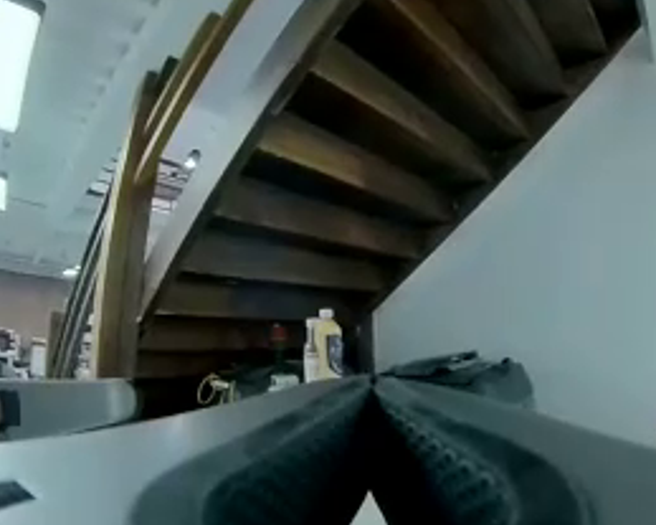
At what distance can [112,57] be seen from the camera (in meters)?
1.816

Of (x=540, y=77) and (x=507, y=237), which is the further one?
(x=507, y=237)

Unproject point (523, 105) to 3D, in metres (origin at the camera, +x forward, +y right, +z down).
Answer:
(1.585, 0.940, -0.744)

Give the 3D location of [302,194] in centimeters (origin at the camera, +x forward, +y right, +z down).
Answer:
(149.4, -10.3, -26.8)

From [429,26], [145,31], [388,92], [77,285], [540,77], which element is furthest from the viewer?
[77,285]

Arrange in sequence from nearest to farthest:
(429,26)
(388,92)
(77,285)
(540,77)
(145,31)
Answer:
(429,26), (388,92), (540,77), (145,31), (77,285)

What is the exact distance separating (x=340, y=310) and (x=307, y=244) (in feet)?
1.955

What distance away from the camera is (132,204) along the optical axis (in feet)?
5.047

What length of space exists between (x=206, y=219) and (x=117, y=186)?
0.589 m

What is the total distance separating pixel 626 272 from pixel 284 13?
1.756 m

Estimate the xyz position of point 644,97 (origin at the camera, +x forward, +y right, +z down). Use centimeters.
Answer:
(127.8, 144.1, -70.9)

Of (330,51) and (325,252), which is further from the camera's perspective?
(325,252)

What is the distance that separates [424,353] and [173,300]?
49.78 inches

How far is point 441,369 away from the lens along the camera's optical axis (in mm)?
1333

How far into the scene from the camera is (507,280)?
5.605ft

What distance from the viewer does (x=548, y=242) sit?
1.584 meters

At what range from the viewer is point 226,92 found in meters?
1.761

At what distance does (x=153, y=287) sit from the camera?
1442 mm

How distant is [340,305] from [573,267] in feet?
4.140

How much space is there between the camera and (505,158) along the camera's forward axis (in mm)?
1712

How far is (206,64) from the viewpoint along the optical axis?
1249mm

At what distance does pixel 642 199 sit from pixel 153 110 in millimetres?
2186

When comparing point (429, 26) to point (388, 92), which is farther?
point (388, 92)
